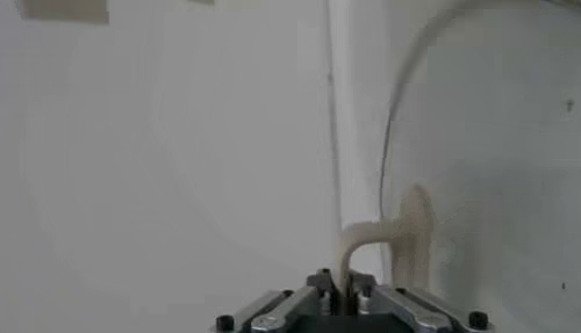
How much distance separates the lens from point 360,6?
35.8 centimetres

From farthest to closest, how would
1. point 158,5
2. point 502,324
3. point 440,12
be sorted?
1. point 158,5
2. point 440,12
3. point 502,324

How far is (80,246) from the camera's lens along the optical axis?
0.543 meters

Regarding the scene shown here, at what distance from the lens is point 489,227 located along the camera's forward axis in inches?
6.91

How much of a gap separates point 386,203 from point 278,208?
24.5cm

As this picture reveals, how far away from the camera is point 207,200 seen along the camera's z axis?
0.545m

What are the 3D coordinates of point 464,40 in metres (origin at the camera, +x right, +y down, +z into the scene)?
(0.086, -0.063, 0.186)

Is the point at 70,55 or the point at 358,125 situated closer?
the point at 358,125

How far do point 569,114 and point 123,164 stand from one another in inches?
20.22

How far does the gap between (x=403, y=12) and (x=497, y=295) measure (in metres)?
0.189

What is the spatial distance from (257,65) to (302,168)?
15.2cm

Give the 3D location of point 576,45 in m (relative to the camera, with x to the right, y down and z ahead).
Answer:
(0.094, -0.040, 0.119)

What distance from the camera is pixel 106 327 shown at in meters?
0.567

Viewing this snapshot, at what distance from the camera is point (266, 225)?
55.7 cm

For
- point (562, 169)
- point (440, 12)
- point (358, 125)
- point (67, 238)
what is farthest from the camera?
point (67, 238)

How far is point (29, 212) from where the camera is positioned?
1.739ft

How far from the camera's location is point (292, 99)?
530 millimetres

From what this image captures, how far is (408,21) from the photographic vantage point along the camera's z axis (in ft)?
0.832

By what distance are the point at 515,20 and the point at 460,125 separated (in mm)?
61

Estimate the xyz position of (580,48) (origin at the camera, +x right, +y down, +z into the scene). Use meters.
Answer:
(0.094, -0.038, 0.118)

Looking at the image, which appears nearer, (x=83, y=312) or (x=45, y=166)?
(x=45, y=166)

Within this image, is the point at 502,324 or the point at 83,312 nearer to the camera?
the point at 502,324

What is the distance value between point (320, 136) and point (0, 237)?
452mm
